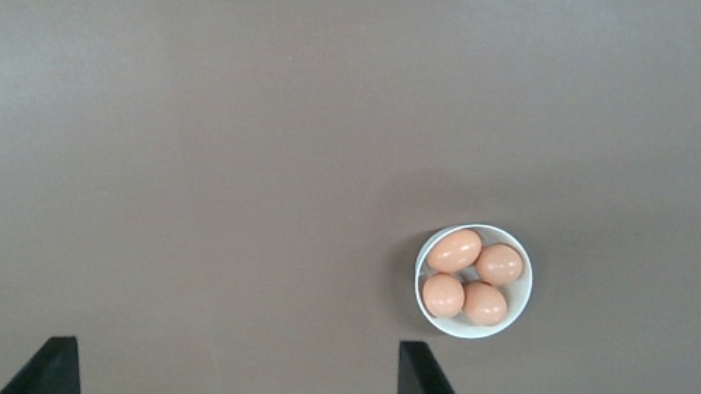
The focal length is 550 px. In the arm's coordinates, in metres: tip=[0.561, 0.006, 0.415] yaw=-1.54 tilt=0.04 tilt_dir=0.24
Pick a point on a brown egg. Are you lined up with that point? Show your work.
Brown egg: at (499, 265)
Spot straight below the gripper: (269, 180)
Error right in the picture ≈ 0.228 m
Error up in the picture ≈ -0.083 m
Picture right, in the arm's axes = (cos(yaw), sin(yaw)) = (cos(-1.54), sin(-1.54)) = (0.031, -1.000)
Picture up, in the arm's axes = (-sin(yaw), cos(yaw)) = (1.000, 0.031)
Move = error right * picture right + error up * picture up = 0.228 * (0.031, -1.000) + (-0.083) * (1.000, 0.031) = (-0.076, -0.231) m
Target = tip + move = (0.561, 0.006) + (-0.076, -0.231) = (0.485, -0.225) m
Distance to move = sqrt((-0.076)^2 + (-0.231)^2) = 0.243 m
Lined up (within 0.02 m)? 0.243 >= 0.02, so no
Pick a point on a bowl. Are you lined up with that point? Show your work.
Bowl: at (459, 327)
Spot straight below the gripper: (269, 180)
Error right in the picture ≈ 0.190 m
Error up in the picture ≈ -0.146 m
Picture right, in the arm's axes = (cos(yaw), sin(yaw)) = (cos(-1.54), sin(-1.54)) = (0.031, -1.000)
Picture up, in the arm's axes = (-sin(yaw), cos(yaw)) = (1.000, 0.031)
Move = error right * picture right + error up * picture up = 0.190 * (0.031, -1.000) + (-0.146) * (1.000, 0.031) = (-0.140, -0.195) m
Target = tip + move = (0.561, 0.006) + (-0.140, -0.195) = (0.421, -0.189) m
Distance to move = sqrt((-0.140)^2 + (-0.195)^2) = 0.240 m
Lined up (within 0.02 m)? 0.240 >= 0.02, so no
